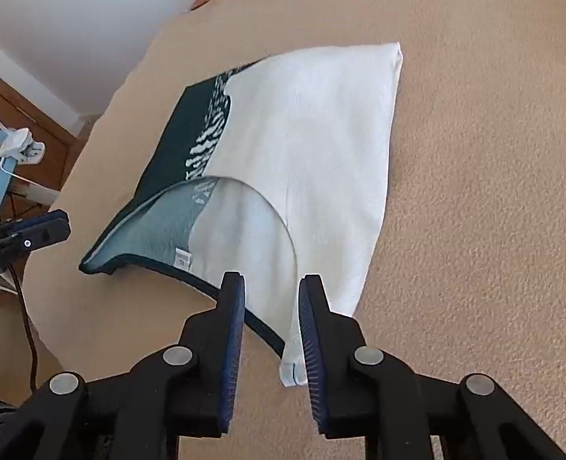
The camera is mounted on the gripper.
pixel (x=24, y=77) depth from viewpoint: 128.1 centimeters
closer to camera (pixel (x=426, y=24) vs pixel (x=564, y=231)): pixel (x=564, y=231)
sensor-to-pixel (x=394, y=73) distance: 23.4 centimeters
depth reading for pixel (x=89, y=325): 30.9 centimeters
